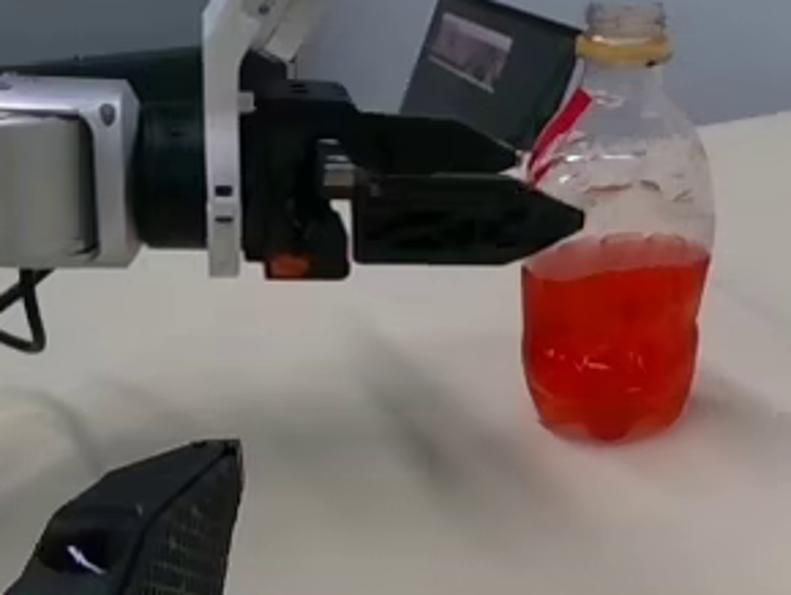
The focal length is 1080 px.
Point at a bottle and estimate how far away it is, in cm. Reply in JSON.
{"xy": [612, 298], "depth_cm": 37.4}
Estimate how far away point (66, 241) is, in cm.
33.8
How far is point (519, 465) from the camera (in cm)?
39.5
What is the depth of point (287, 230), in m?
0.344
